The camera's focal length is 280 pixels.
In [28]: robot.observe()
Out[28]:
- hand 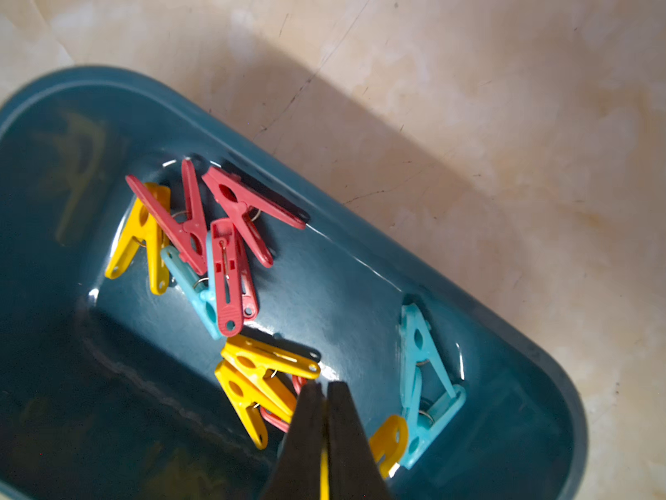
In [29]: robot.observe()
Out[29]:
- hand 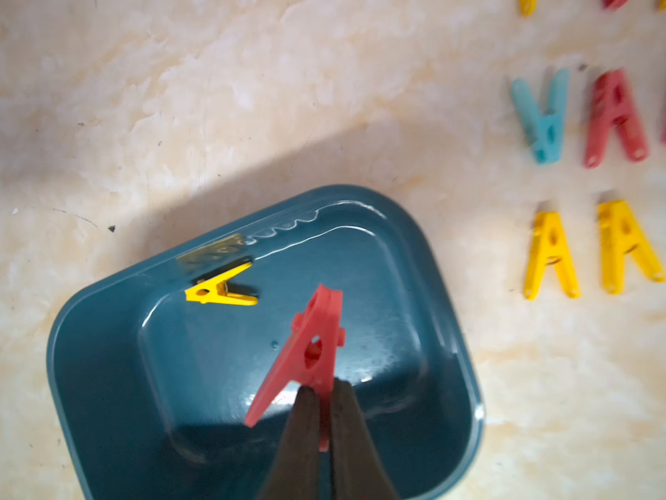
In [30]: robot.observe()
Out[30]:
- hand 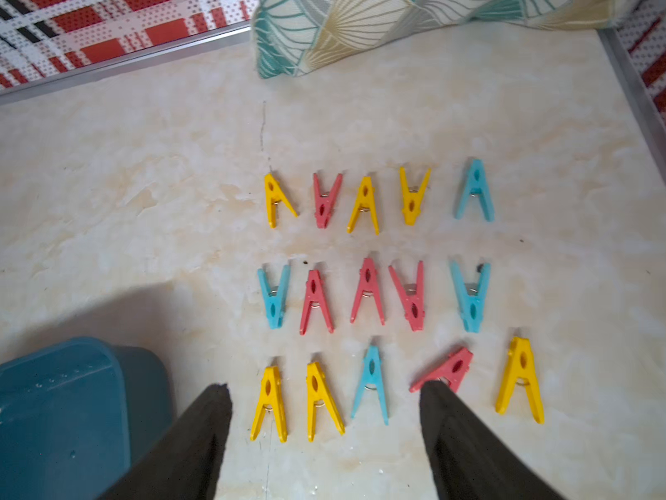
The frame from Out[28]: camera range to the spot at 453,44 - 14.8 centimetres
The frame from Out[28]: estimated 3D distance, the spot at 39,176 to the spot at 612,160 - 27.5 centimetres
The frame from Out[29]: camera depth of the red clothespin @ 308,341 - 8.9 centimetres
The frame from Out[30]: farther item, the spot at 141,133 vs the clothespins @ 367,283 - the spot at 141,133
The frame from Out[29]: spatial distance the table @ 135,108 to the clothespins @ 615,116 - 35.2 centimetres
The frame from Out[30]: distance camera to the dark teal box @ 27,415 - 27.6 centimetres
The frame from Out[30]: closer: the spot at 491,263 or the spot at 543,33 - the spot at 491,263
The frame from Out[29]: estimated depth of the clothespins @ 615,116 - 18.5 centimetres
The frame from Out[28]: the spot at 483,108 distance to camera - 15.3 centimetres
